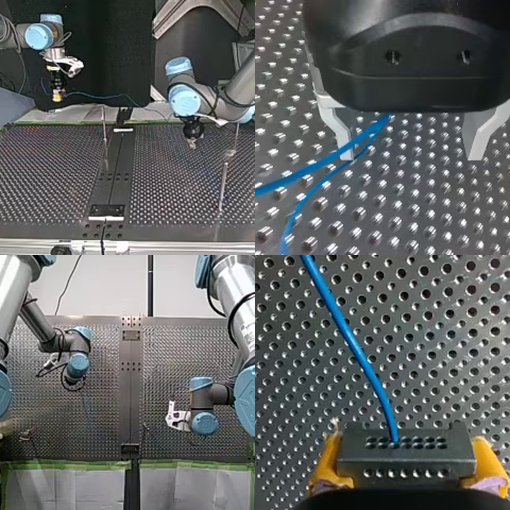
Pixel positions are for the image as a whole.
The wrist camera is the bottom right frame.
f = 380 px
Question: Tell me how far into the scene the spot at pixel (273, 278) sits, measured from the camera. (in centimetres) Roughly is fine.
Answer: Its depth is about 37 cm.

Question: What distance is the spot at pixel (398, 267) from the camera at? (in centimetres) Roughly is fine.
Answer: Around 34 cm.

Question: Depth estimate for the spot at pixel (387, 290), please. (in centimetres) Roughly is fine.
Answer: 35 cm.

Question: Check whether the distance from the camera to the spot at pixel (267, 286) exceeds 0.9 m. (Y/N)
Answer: N

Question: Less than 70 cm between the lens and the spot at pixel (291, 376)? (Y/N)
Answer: Y

